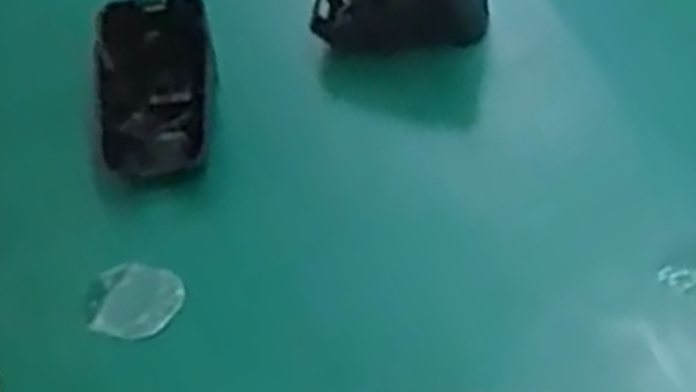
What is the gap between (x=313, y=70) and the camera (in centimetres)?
46.7

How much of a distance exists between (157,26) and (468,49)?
0.12m

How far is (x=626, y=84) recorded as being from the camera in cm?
42.2

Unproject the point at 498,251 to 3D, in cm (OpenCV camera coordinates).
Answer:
(5.3, 1.9, 39.0)

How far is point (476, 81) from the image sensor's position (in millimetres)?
445

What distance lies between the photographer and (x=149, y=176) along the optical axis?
430mm

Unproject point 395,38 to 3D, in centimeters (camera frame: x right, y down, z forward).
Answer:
(1.9, -6.2, 44.9)

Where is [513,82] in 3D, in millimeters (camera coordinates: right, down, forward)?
(65, -44, 438)

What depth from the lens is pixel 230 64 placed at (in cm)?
51.1

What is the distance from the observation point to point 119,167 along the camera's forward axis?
42.7 centimetres

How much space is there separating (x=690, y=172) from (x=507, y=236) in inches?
2.70

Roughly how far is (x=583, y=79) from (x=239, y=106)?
0.475 ft

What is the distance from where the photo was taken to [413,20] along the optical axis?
0.44m

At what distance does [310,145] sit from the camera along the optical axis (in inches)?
17.59

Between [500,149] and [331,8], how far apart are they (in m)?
0.10

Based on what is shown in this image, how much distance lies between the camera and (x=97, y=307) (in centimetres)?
40.2
